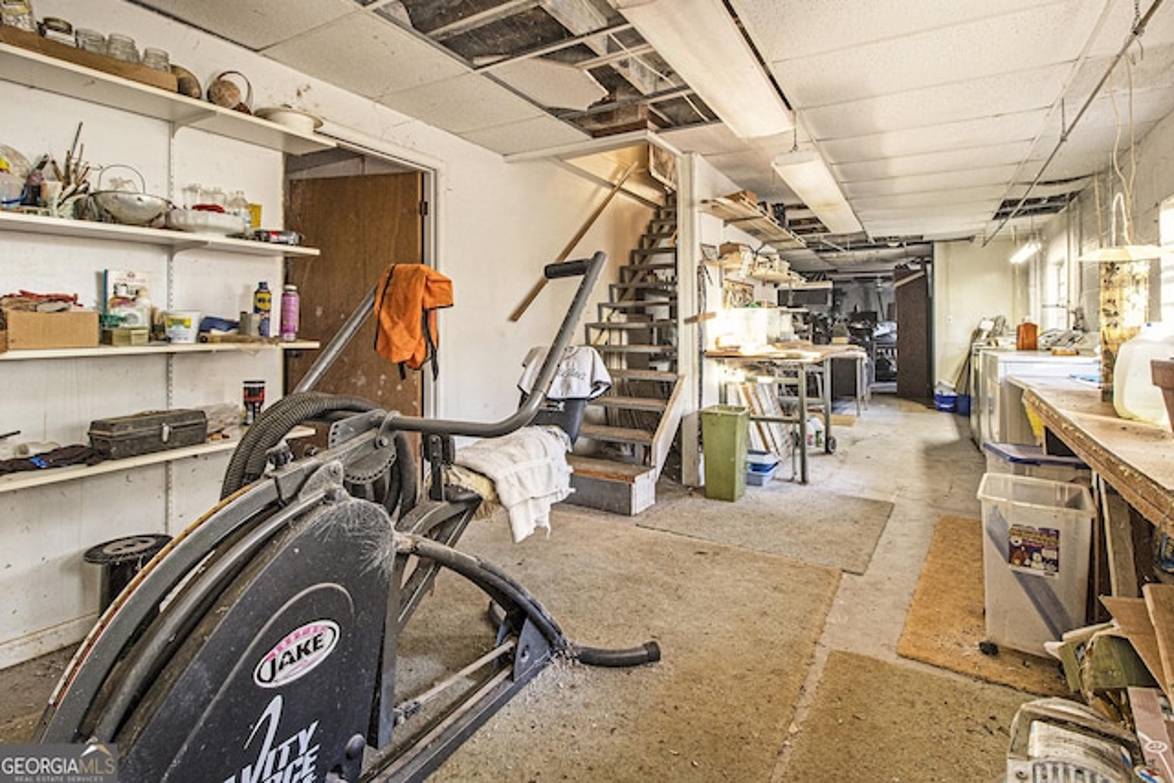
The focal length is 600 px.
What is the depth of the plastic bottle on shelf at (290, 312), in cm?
277.9
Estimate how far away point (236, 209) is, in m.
2.619
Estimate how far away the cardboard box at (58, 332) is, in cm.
200.8
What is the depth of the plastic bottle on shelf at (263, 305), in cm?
273.1
